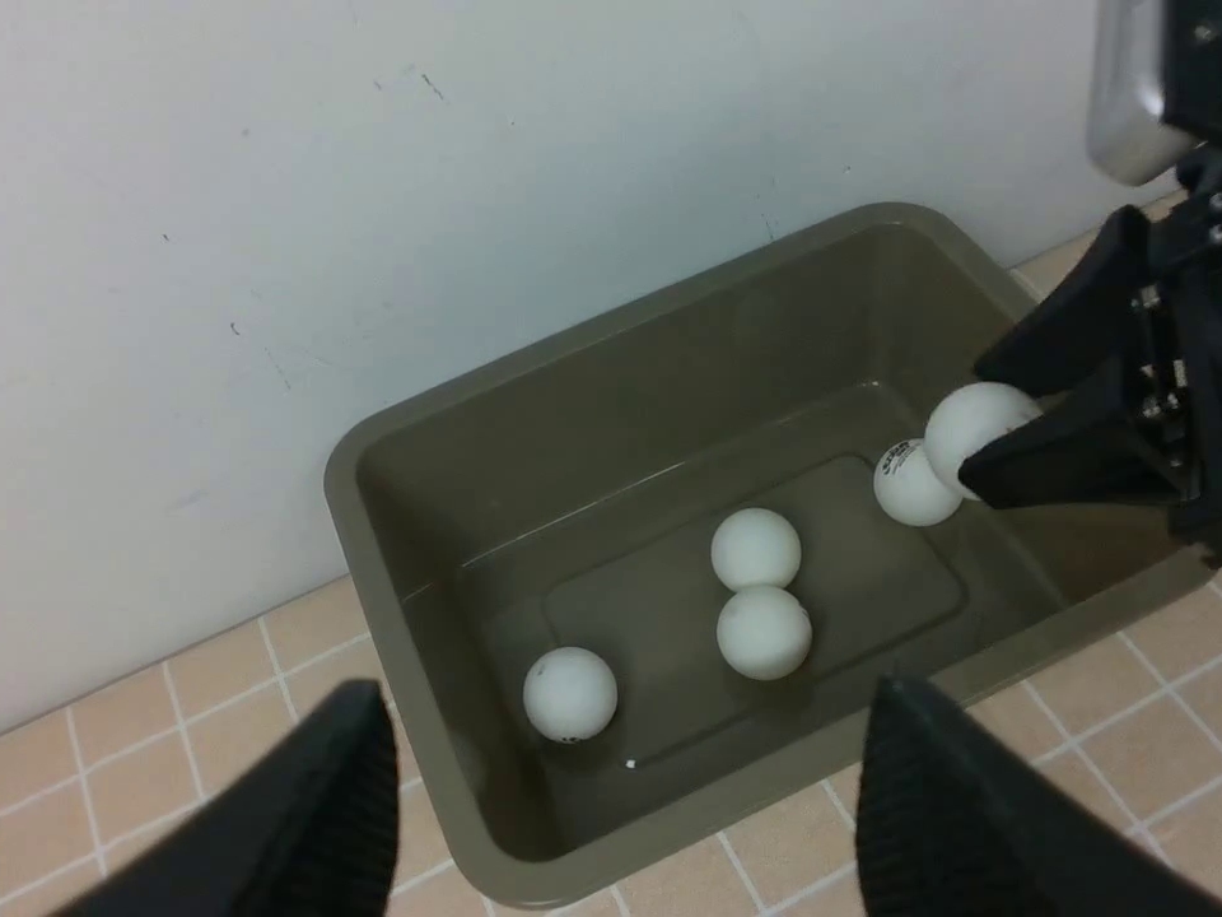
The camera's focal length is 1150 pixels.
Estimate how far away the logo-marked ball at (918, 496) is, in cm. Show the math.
True size ~ 4.0 cm
Edge pixels: (886, 451), (938, 524)
Apparent size = sqrt((938 - 886)**2 + (524 - 451)**2) = 90 px
Distance from the camera = focal length * true size / apparent size = 1150 * 4.0 / 90 = 51.1 cm
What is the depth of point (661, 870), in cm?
46.6
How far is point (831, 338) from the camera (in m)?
0.565
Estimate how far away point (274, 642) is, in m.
0.549
